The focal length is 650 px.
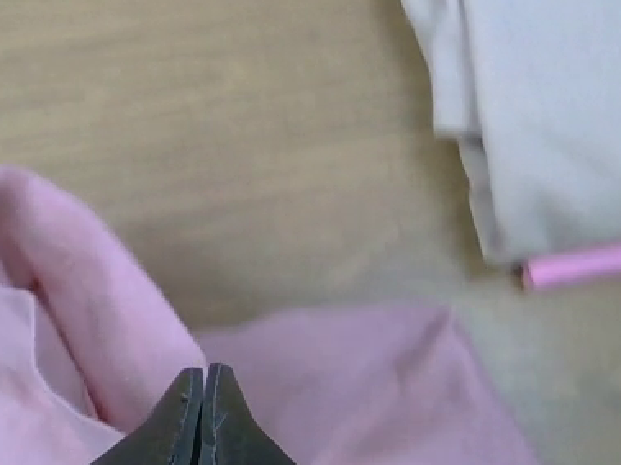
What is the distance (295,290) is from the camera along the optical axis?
285 millimetres

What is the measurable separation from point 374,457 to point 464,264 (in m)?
0.090

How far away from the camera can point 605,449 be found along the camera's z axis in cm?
26.5

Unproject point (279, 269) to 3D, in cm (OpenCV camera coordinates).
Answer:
(-1.4, 1.6, 28.8)

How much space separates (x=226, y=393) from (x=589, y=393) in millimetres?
201

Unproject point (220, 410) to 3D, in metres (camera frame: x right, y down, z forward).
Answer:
(-0.015, 0.030, 0.108)

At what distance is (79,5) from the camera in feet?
1.074

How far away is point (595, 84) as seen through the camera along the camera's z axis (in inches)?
9.78

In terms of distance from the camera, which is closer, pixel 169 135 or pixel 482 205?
pixel 482 205

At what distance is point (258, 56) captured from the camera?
316mm

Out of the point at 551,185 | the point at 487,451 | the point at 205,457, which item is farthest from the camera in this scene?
the point at 487,451

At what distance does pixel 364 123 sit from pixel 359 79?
22mm

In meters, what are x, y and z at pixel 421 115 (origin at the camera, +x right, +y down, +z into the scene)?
(0.049, -0.052, 0.305)

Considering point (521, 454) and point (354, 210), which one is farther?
point (354, 210)

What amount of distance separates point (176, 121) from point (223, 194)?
4.4 cm

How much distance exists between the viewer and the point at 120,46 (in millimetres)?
320

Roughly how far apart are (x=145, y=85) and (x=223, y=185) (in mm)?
66

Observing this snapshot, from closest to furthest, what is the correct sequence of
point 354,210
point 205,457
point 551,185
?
point 205,457
point 551,185
point 354,210

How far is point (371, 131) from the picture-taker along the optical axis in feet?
0.997

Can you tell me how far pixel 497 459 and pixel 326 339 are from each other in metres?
0.083

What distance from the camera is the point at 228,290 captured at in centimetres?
28.6

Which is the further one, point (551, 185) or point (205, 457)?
point (551, 185)

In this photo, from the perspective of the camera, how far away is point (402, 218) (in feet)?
0.960
